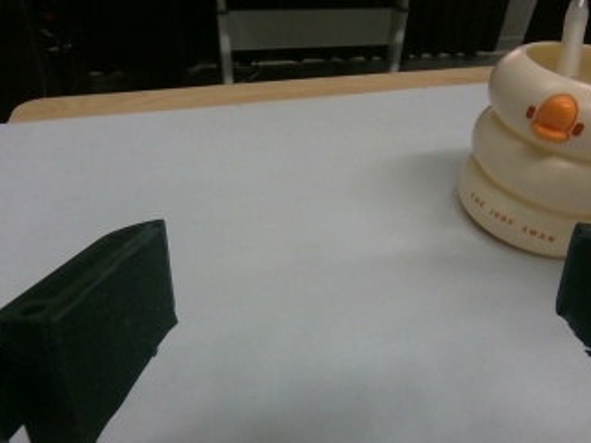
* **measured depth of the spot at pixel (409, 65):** 225.7cm
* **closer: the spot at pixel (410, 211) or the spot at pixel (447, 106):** The spot at pixel (410, 211)
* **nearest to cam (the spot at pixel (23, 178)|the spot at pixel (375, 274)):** The spot at pixel (375, 274)
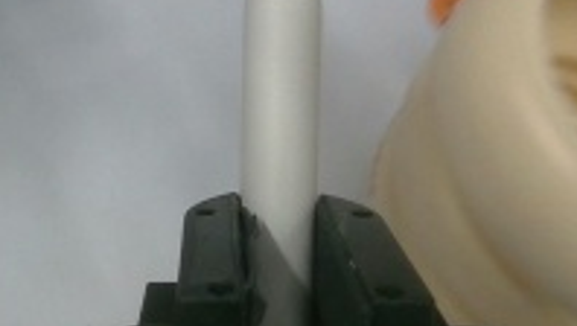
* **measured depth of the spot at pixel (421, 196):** 15.4cm
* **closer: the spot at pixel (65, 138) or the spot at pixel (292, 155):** The spot at pixel (292, 155)
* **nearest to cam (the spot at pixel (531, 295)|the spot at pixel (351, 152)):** The spot at pixel (531, 295)
